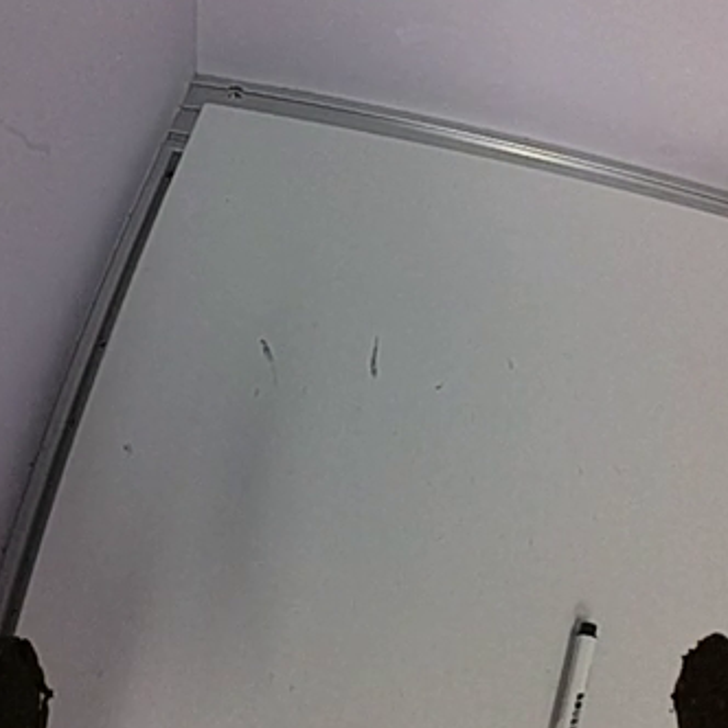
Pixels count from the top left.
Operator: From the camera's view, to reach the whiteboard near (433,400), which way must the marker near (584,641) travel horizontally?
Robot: left
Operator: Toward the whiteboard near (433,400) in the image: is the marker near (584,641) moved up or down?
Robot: up
